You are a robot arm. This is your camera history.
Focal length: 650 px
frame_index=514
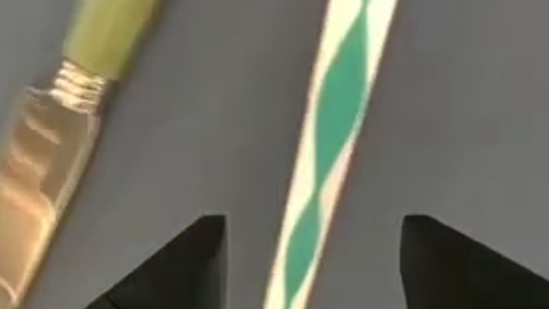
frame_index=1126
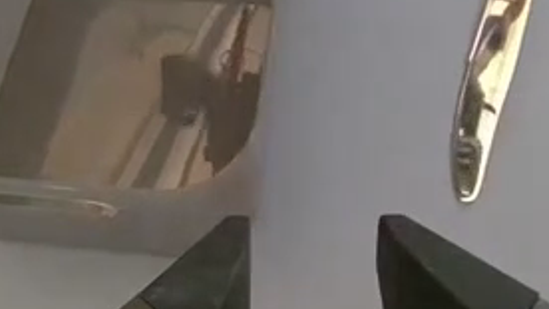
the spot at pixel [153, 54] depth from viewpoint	29.9 centimetres
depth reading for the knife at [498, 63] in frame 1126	28.8 centimetres
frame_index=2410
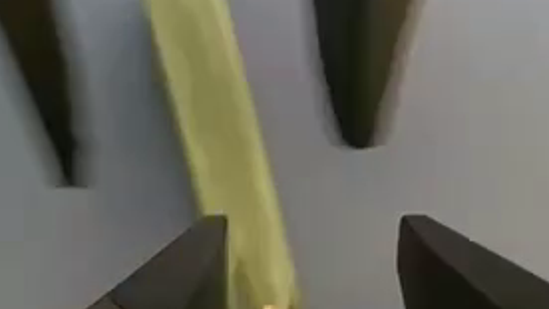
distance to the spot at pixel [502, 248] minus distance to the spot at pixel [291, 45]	-2.1 centimetres
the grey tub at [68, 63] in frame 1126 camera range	29.8 centimetres
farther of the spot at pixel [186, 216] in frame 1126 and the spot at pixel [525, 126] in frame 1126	The spot at pixel [525, 126] in frame 1126
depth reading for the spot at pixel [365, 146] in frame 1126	27.5 centimetres
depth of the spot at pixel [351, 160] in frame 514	14.0 centimetres
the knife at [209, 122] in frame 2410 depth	13.3 centimetres
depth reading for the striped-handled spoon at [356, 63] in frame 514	13.4 centimetres
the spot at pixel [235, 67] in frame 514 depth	13.7 centimetres
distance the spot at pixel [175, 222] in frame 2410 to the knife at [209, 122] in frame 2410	2.2 centimetres
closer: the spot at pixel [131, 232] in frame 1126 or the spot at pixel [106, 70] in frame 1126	The spot at pixel [131, 232] in frame 1126
